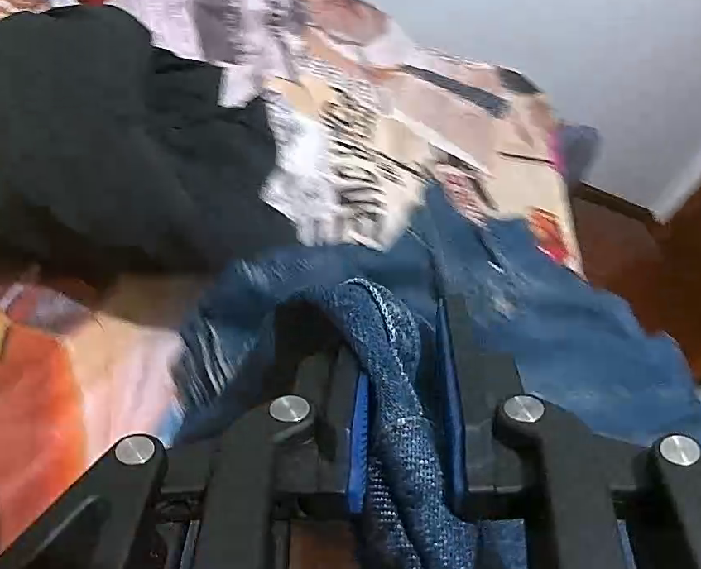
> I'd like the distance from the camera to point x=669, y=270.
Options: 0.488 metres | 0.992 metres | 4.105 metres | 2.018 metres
2.018 metres
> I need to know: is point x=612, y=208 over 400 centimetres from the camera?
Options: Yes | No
No
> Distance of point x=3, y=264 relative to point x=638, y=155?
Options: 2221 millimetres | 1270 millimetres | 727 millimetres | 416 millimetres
2221 millimetres
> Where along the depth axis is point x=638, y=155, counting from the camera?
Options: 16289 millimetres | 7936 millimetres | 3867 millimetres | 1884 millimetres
1884 millimetres
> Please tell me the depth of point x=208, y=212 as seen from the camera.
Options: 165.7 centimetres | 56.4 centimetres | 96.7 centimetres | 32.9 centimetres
32.9 centimetres
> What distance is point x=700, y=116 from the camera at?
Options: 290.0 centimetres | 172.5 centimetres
172.5 centimetres
